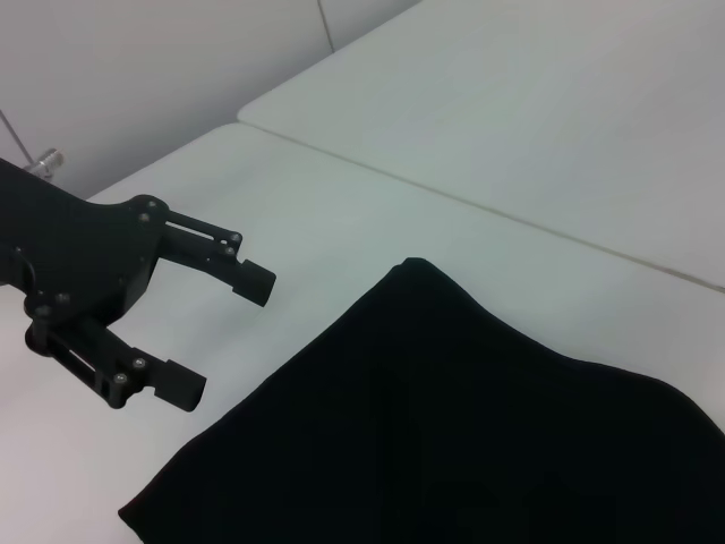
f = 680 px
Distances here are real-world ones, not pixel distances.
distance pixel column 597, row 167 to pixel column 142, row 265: 14.0 inches
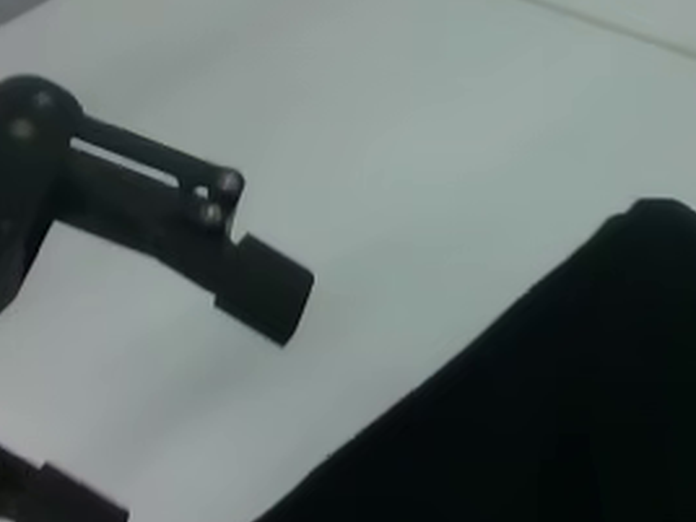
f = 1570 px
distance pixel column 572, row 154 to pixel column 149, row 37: 10.0 inches
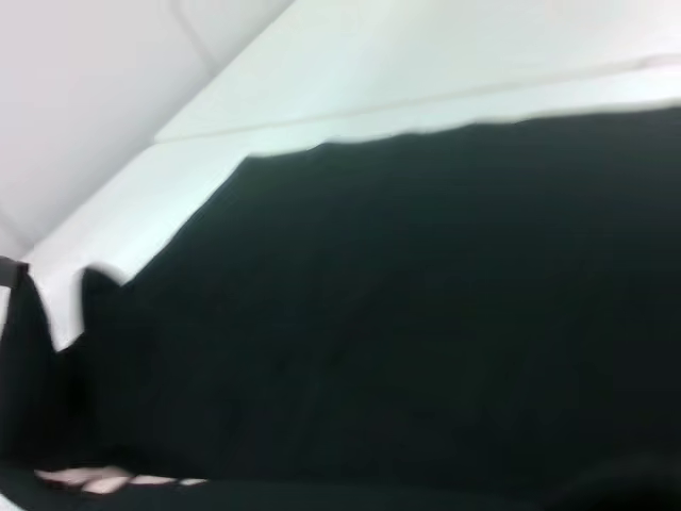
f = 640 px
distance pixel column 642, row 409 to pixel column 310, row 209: 12.7 inches
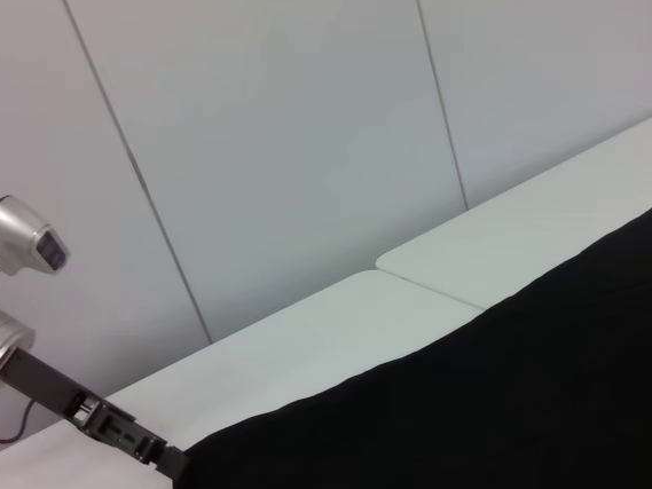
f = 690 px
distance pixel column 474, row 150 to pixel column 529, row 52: 5.8 inches
